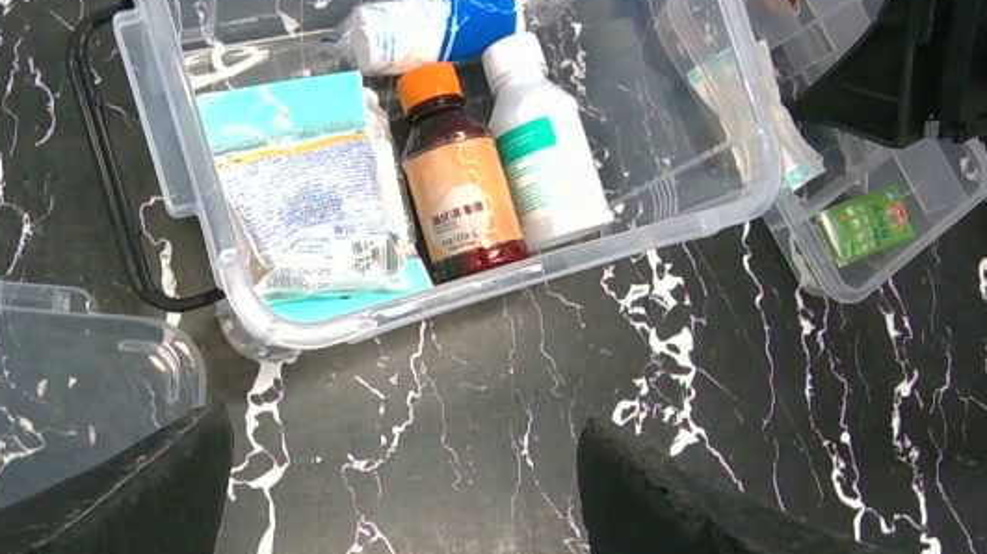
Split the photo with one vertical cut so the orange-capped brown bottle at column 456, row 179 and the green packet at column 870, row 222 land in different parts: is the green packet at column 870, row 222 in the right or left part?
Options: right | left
right
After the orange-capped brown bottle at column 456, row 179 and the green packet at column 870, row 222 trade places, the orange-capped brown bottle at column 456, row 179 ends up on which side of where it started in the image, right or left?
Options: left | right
right
